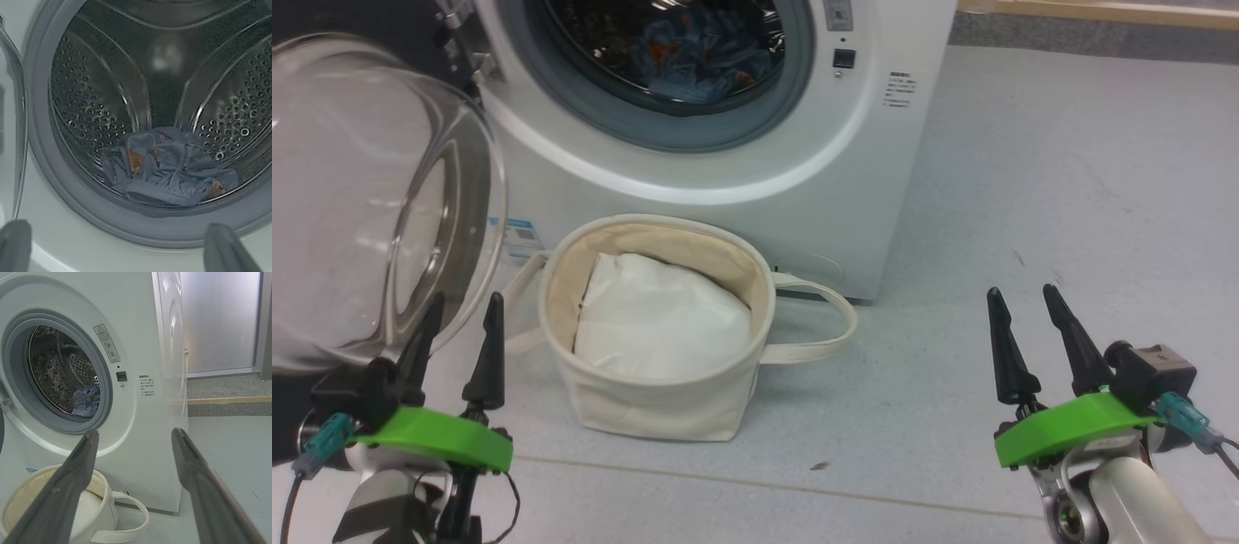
<question>From the camera's point of view, is the steel drum @ (184,54) more than 51 inches away?</question>
<answer>No</answer>
<question>From the camera's point of view, is the point at (44,142) more than 10 inches away?</question>
<answer>Yes</answer>
<question>From the camera's point of view, is the point at (162,55) more than 60 inches away?</question>
<answer>No</answer>
<question>From the camera's point of view, is the point at (158,54) more than 60 inches away?</question>
<answer>No</answer>
<question>From the camera's point of view, is the point at (105,162) more than 50 inches away?</question>
<answer>No</answer>
<question>From the camera's point of view, is the point at (64,267) more than 30 inches away?</question>
<answer>No</answer>
